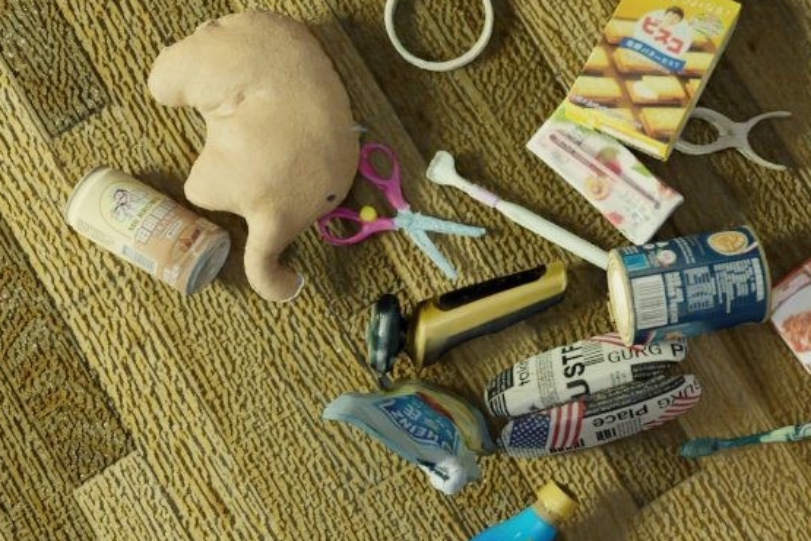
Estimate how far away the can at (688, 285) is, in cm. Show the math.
Edge pixels: (608, 298), (768, 269)
Actual size across the line of sight ≈ 12.3 cm
Size in the image = √((768 − 608)² + (298 − 269)²) = 163 px
Focal length ≈ 1340 px
Distance from the camera = focal length × actual size ÷ size in the image = 1340 × 12.3 ÷ 163 = 101.1 cm
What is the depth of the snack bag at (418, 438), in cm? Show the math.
Edge pixels: (339, 395), (475, 481)
Actual size across the line of sight ≈ 11.6 cm
Size in the image = √((475 − 339)² + (481 − 395)²) = 161 px
Distance from the camera = focal length × actual size ÷ size in the image = 1340 × 11.6 ÷ 161 = 96.5 cm
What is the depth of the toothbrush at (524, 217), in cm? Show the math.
Edge pixels: (430, 160), (603, 268)
Actual size across the line of sight ≈ 16.1 cm
Size in the image = √((603 − 430)² + (268 − 160)²) = 204 px
Distance from the camera = focal length × actual size ÷ size in the image = 1340 × 16.1 ÷ 204 = 105.8 cm
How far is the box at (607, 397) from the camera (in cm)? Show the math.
Edge pixels: (488, 405), (687, 348)
Actual size across the line of sight ≈ 15.9 cm
Size in the image = √((687 − 488)² + (405 − 348)²) = 207 px
Distance from the camera = focal length × actual size ÷ size in the image = 1340 × 15.9 ÷ 207 = 102.9 cm
